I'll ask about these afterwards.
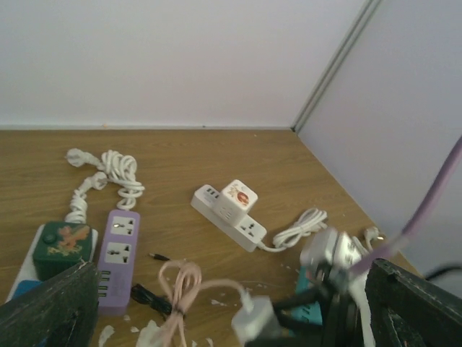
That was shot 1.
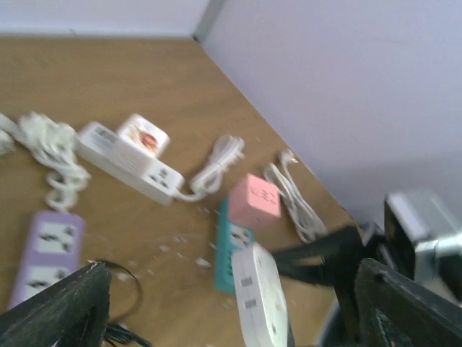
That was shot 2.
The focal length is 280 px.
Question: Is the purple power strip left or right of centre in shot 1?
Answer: left

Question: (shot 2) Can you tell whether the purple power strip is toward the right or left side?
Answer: left

